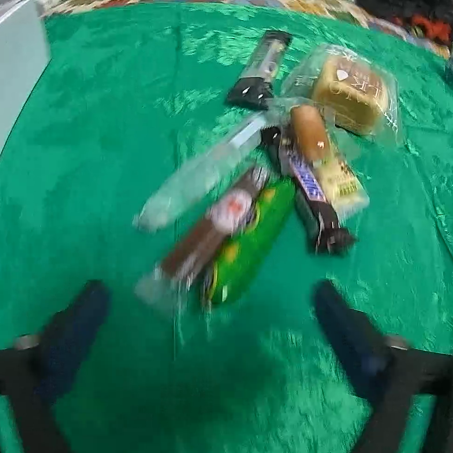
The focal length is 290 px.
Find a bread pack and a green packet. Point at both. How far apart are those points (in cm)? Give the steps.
Bread pack: at (345, 94), depth ≈ 21.7 cm
Green packet: at (247, 252), depth ≈ 15.2 cm
Gap across the image ≈ 15.7 cm
Depth gap = 21.7 − 15.2 = 6.5 cm
Straight-line distance = √(gap across the image² + depth gap²) = √(15.7² + 6.5²) = 17.0 cm
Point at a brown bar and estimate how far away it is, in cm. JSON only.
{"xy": [215, 229], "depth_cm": 16.3}
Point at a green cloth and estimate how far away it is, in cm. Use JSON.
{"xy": [66, 164], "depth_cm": 20.4}
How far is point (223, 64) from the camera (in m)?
0.296
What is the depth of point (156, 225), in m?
0.172
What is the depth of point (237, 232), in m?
0.162
